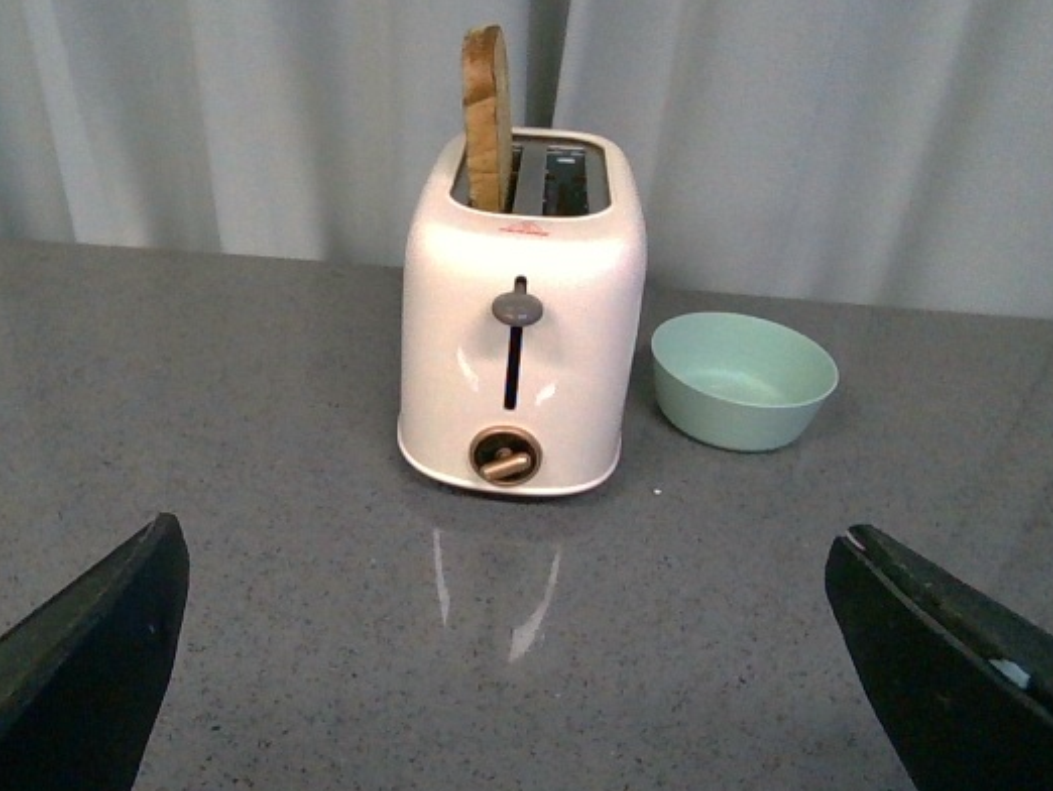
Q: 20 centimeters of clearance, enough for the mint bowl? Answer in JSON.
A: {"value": true}
